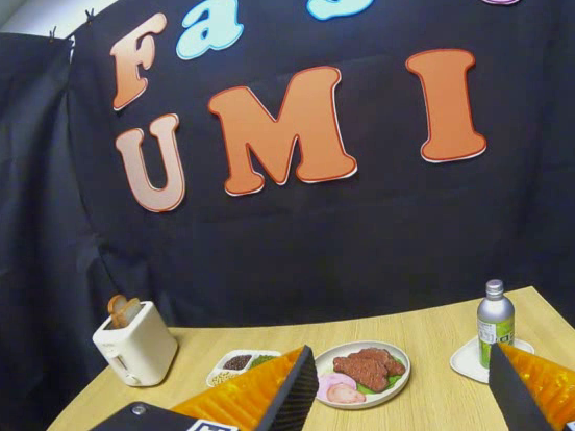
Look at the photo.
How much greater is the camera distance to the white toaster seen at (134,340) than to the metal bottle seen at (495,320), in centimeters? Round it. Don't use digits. Twenty-five centimetres.
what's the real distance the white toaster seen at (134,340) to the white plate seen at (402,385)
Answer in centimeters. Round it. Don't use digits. Fifty-five centimetres.
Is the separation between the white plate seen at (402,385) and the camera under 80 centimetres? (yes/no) Yes.
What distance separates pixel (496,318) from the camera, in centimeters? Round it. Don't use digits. Forty centimetres.
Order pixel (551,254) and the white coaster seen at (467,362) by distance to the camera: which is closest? The white coaster seen at (467,362).
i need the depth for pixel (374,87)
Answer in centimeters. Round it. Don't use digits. Seventy-two centimetres.
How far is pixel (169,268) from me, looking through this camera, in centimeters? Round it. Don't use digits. One hundred four centimetres.
